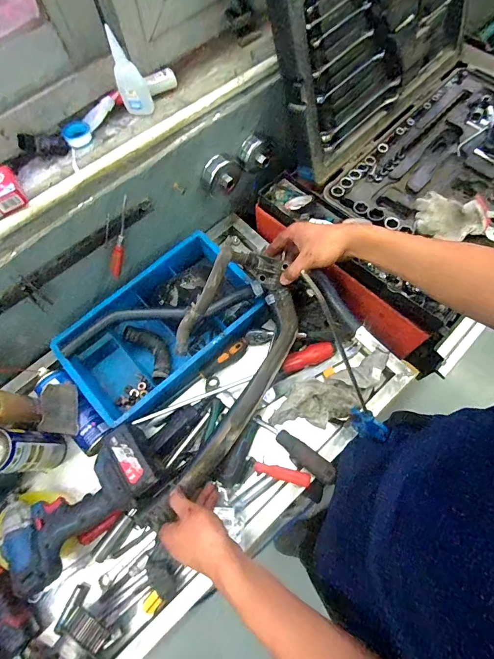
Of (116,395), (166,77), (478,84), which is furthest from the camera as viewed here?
(478,84)

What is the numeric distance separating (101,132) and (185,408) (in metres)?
0.463

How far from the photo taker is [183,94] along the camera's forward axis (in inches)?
21.94

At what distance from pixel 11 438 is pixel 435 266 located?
0.648 m

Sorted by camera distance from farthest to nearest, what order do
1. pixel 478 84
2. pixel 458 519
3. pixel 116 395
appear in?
pixel 478 84
pixel 116 395
pixel 458 519

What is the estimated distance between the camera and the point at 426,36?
737mm

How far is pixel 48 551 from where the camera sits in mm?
526

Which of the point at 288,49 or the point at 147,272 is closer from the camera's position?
the point at 288,49

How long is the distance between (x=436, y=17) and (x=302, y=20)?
403mm

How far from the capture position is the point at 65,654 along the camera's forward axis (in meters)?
0.483

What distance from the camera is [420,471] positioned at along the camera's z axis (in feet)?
1.433

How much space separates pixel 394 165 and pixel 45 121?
2.107 feet

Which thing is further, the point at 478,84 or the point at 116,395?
the point at 478,84

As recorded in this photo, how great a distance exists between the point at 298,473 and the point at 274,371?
0.169 m

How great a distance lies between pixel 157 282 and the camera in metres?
0.709

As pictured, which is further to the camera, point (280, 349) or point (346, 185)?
point (346, 185)

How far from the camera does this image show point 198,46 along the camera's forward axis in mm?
588

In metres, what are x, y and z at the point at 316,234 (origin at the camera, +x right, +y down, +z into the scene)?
(0.106, -0.146, 0.551)

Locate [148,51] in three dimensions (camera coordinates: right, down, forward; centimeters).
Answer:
(-14.9, -42.0, 54.5)

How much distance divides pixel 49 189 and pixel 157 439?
42.3 cm

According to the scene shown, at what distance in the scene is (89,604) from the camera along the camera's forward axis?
1.882 ft

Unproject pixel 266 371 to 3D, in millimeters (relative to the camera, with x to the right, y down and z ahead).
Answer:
(33, 71, 607)

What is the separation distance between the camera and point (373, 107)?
72.8 cm
